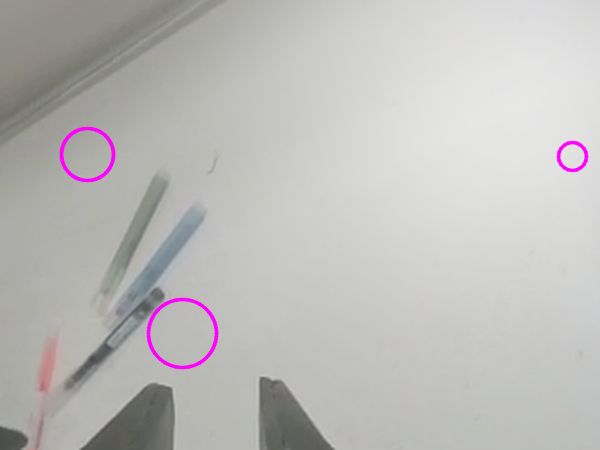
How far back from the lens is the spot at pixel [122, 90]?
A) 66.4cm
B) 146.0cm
A
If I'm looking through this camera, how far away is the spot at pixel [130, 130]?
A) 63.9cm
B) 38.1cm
A
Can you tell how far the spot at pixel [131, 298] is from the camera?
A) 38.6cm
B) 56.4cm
B
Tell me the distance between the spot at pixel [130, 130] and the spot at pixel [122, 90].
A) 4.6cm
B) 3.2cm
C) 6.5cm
A
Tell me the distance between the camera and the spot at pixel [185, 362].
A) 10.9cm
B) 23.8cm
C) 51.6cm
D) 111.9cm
C
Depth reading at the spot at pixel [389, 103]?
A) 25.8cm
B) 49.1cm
B
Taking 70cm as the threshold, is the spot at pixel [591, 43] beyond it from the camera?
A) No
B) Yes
A
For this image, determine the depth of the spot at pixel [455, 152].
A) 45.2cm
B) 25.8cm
A
